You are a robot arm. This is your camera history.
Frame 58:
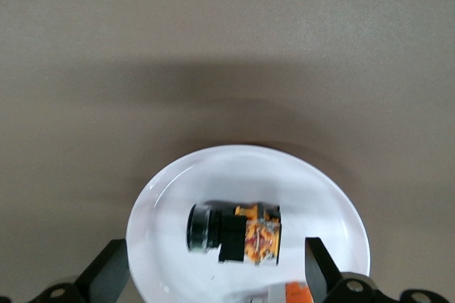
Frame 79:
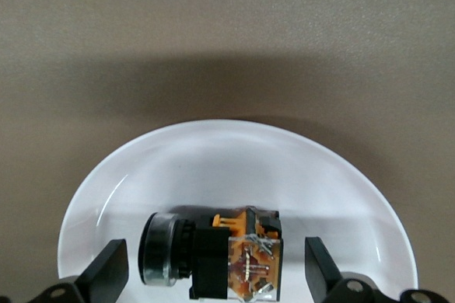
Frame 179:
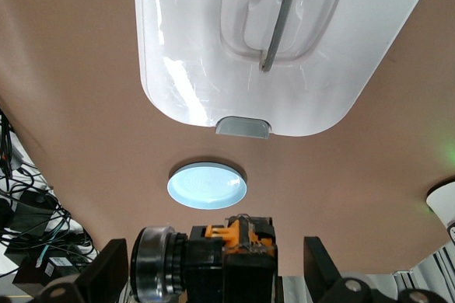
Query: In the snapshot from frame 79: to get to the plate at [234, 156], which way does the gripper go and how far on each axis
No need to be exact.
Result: right: 0 inches / up: 2 inches / back: 0 inches
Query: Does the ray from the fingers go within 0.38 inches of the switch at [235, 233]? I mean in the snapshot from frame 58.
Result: no
